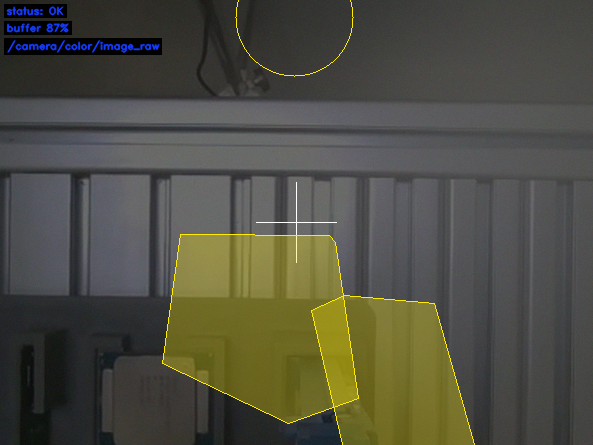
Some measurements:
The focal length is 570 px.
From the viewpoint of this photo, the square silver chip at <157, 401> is 250 mm away.
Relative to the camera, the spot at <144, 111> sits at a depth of 279 mm.
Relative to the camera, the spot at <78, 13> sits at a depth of 1149 mm.
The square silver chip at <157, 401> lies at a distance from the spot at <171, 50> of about 1010 mm.
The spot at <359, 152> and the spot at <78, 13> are 1059 mm apart.
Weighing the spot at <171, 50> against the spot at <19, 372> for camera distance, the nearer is the spot at <19, 372>.
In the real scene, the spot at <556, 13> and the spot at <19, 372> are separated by 1240 mm, point to point.
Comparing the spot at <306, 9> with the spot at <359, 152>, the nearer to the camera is the spot at <359, 152>.
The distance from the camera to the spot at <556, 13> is 1175 mm.
